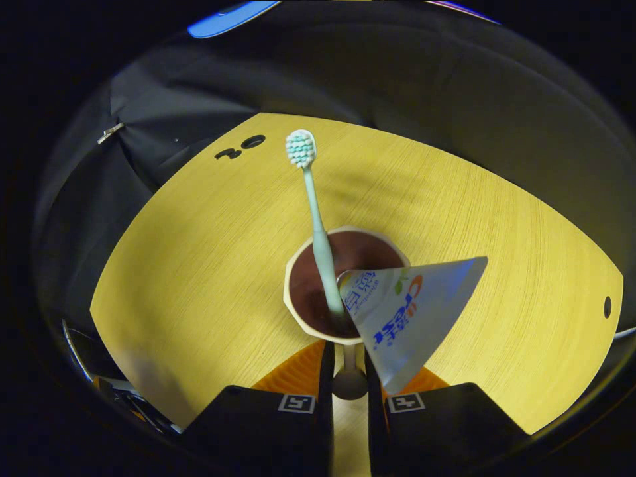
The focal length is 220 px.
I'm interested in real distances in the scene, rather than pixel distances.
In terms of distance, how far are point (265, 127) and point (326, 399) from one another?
0.563 m

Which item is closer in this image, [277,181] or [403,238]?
[403,238]

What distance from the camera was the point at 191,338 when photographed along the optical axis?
225 mm

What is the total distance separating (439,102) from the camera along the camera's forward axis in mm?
211

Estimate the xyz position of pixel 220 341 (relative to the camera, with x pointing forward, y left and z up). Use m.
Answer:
(0.218, 0.127, -0.142)

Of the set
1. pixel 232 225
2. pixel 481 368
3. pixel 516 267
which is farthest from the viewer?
pixel 232 225

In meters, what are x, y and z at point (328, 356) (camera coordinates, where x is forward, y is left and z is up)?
(0.110, -0.004, -0.080)

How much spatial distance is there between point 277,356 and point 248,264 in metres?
0.134

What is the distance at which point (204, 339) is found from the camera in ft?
0.728

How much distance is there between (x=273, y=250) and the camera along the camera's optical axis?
0.270 metres

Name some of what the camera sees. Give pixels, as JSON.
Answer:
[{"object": "mint-green toothbrush", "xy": [313, 218]}, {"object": "cup", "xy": [309, 287]}, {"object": "white toothpaste tube", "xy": [409, 315]}]

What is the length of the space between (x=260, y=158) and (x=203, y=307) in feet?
1.036

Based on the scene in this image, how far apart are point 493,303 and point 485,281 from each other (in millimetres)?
34

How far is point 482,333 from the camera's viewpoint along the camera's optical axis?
0.541ft

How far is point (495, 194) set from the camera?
25.2 centimetres

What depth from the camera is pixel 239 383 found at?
0.186 metres

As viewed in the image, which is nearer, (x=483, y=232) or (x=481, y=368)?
(x=481, y=368)

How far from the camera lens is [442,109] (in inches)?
8.78
